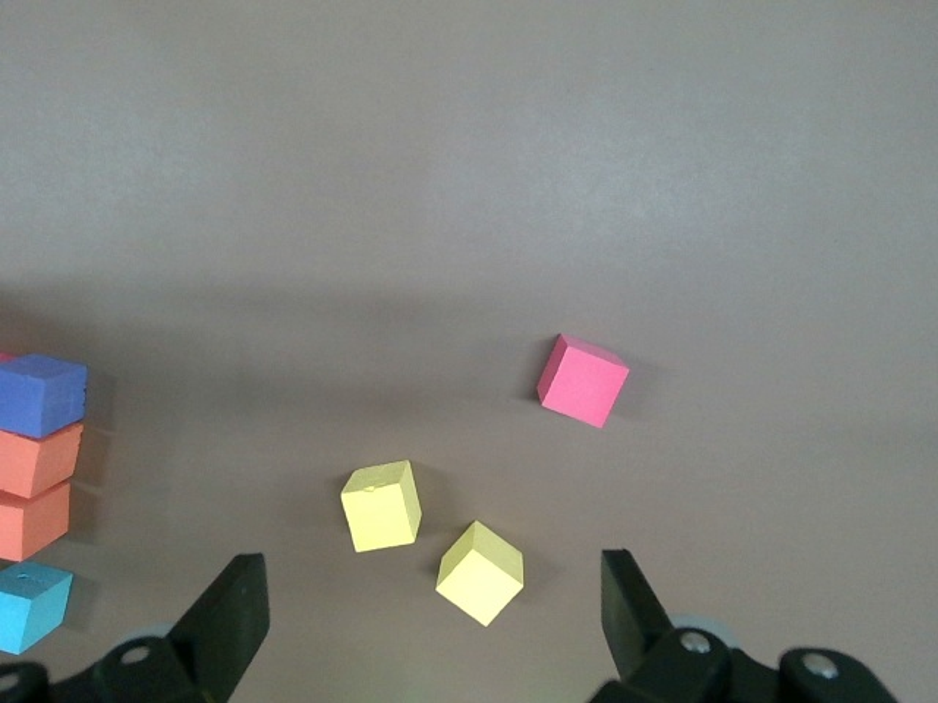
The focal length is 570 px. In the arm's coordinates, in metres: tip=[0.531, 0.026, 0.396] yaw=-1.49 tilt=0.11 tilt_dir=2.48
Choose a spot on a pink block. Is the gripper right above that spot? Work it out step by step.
Pink block: pixel (581, 381)
Where the gripper would land: (486, 335)
Gap right in the image ≈ 0.085 m
Gap up in the image ≈ -0.032 m
Image right, in the arm's axes = (cos(yaw), sin(yaw)) = (cos(-1.49), sin(-1.49)) = (0.081, -0.997)
Image up, in the arm's axes = (-sin(yaw), cos(yaw)) = (0.997, 0.081)
Move = gap right * image right + gap up * image up = 0.085 * (0.081, -0.997) + (-0.032) * (0.997, 0.081) = (-0.025, -0.087) m
New position = tip + move = (0.531, 0.026) + (-0.025, -0.087) = (0.506, -0.061) m
Distance to move = sqrt((-0.025)^2 + (-0.087)^2) = 0.091 m
Lined up (within 0.02 m)? 0.091 >= 0.02, so no
